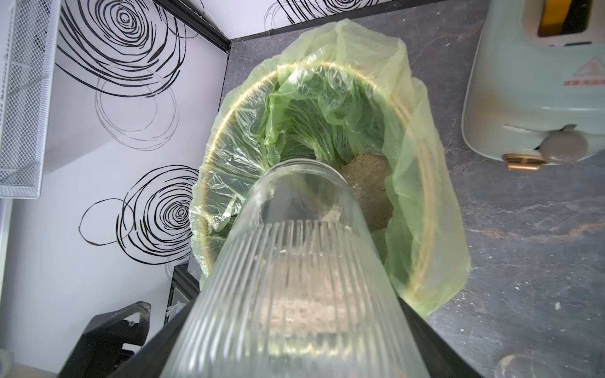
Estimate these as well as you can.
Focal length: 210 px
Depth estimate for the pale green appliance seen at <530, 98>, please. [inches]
6.7 inches.

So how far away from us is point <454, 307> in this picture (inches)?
12.2 inches.

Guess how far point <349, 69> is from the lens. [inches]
5.7 inches.

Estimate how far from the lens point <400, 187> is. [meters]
0.122 meters.

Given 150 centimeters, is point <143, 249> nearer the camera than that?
Yep.

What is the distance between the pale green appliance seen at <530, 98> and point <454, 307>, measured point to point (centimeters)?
27.6 centimeters.

